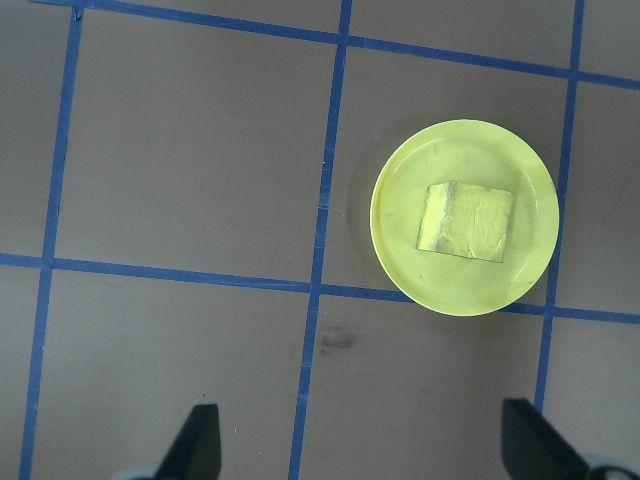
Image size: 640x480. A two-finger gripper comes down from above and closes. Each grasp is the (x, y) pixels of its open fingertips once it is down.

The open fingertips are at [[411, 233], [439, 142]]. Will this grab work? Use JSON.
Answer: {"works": false, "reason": "slips"}

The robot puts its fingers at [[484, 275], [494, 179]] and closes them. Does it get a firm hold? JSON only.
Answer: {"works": true}

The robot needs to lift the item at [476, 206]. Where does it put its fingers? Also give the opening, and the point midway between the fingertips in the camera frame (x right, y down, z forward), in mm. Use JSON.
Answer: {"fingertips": [[435, 180], [487, 263]], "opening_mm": 90, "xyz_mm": [125, -15, 420]}

